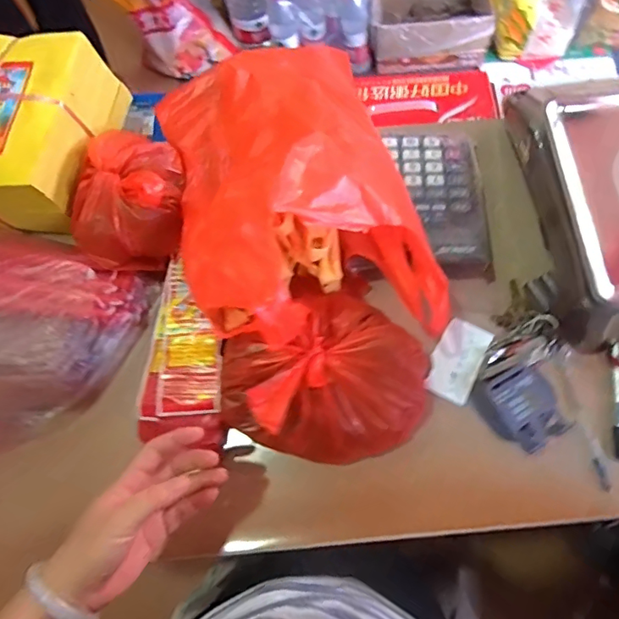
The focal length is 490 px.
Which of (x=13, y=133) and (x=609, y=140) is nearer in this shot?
(x=609, y=140)

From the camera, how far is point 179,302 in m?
0.561

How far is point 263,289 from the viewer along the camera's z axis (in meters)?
0.393

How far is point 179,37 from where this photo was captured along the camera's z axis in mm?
1569

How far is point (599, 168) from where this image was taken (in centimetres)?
47.6

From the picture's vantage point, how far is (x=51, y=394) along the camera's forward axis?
536mm

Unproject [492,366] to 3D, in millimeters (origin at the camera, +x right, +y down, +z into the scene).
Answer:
(201, 62, 518)

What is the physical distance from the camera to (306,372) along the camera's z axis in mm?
470

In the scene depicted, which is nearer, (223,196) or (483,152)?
(223,196)

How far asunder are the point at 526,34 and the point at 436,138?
127.4 cm

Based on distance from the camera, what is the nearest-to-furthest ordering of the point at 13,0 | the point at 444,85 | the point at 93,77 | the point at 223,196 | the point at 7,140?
the point at 223,196
the point at 7,140
the point at 93,77
the point at 444,85
the point at 13,0

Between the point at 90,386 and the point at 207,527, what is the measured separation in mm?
191

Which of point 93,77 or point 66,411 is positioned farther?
point 93,77

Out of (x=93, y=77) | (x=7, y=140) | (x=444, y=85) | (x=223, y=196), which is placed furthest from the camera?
(x=444, y=85)

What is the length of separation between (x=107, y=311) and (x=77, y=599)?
271 millimetres

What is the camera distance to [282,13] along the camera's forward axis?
1.502m

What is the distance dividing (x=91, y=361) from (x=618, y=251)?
55.7 centimetres

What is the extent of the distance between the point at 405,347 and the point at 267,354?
0.134m

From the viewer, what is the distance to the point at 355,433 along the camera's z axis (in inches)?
18.69

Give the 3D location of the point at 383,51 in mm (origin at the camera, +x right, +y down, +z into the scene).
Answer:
(249, -863, 1580)

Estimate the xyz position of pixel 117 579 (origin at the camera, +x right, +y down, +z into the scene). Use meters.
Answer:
(-0.141, 0.203, 0.404)

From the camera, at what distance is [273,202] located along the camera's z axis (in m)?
0.433

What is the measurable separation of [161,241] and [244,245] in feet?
0.670
